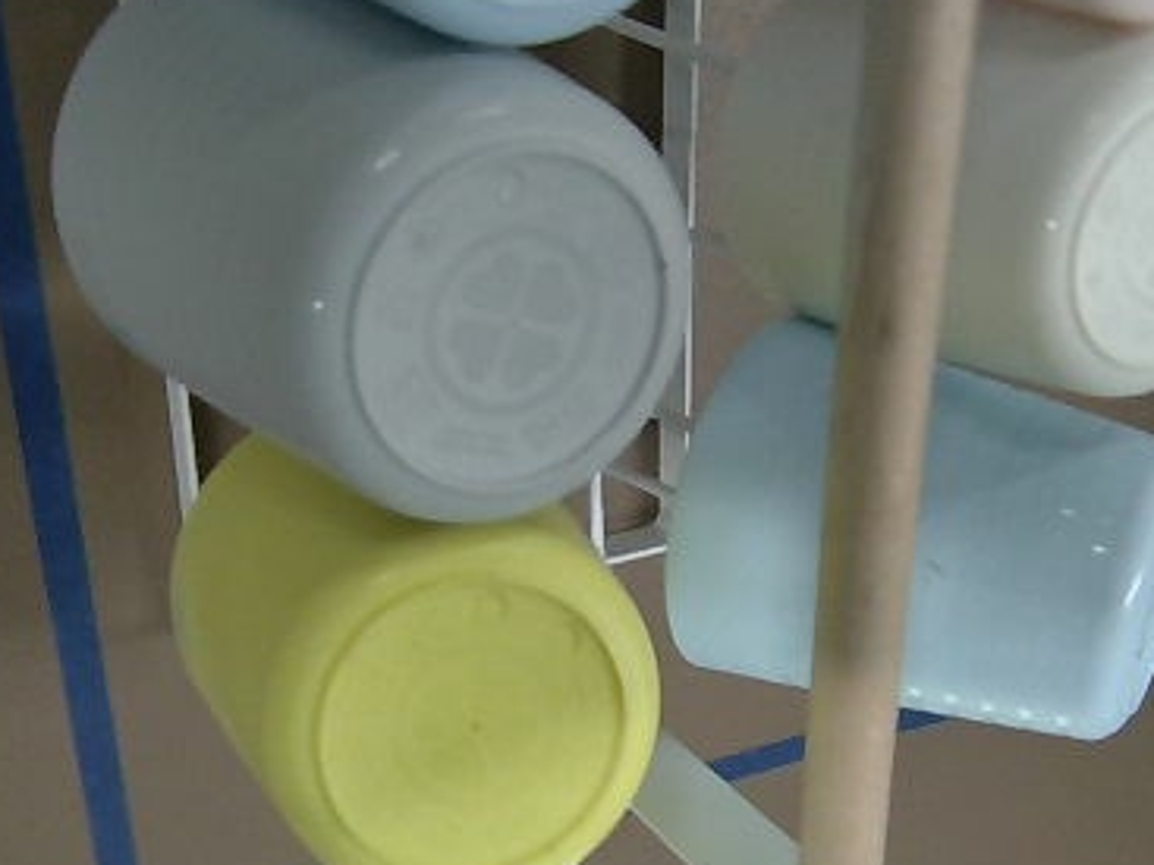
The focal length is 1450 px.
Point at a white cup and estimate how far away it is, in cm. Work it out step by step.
Pixel: (385, 237)
Opposite edges: (252, 427), (474, 51)
Apparent span = √((474 - 252)² + (427 - 51)²) = 437 px
Real span ≈ 5.5 cm
Depth = focal length · real span / apparent span = 1450 · 5.5 / 437 = 18.2 cm
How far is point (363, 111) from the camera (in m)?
0.17
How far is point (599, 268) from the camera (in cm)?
18.5
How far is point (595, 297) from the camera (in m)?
0.19
